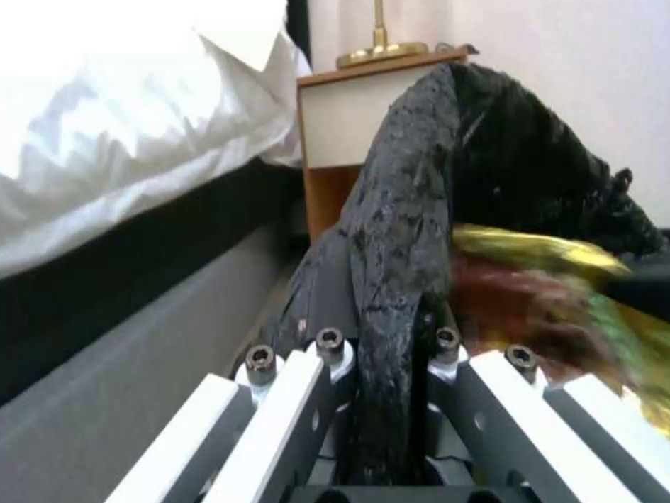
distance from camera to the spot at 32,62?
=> Approx. 366 mm.
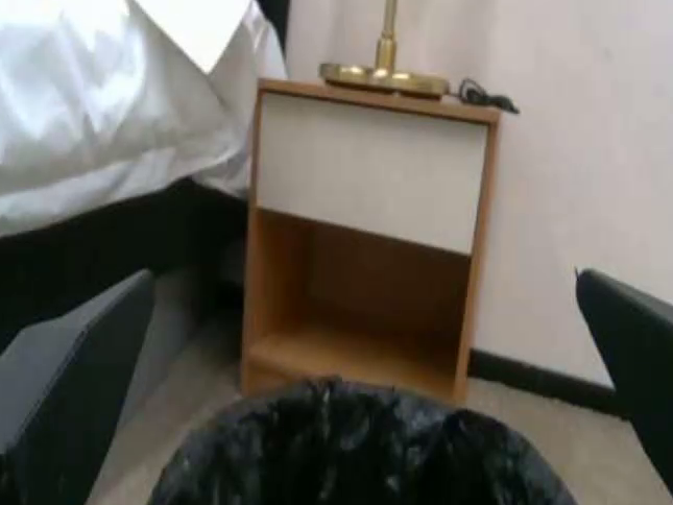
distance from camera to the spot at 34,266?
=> Approx. 561 mm.
